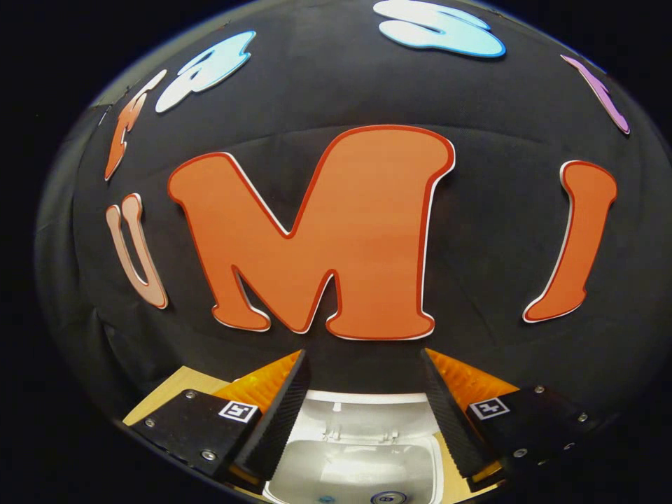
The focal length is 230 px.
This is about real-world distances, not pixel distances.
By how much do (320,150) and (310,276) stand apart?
5.69 inches

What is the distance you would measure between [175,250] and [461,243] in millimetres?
381

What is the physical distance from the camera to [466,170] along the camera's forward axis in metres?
0.17

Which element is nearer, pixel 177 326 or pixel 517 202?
pixel 517 202

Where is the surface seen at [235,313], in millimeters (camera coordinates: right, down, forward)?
(-150, 100, 296)

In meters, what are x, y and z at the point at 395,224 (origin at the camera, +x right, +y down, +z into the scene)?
(0.054, -0.029, 0.199)

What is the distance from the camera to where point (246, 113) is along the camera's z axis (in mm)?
184

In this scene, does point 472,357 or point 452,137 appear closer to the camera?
point 452,137

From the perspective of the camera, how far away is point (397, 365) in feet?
0.95

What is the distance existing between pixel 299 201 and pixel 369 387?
360mm

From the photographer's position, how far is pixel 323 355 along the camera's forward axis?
0.30 meters

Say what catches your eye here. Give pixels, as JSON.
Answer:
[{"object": "pop can", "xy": [386, 498]}, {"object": "raised lid", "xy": [366, 420]}]

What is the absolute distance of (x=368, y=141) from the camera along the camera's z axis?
17.4 cm

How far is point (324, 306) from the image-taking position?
258mm

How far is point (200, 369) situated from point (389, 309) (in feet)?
2.11

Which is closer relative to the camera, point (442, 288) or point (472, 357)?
point (442, 288)

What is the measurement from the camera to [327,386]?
34.7 cm

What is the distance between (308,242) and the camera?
22.2cm
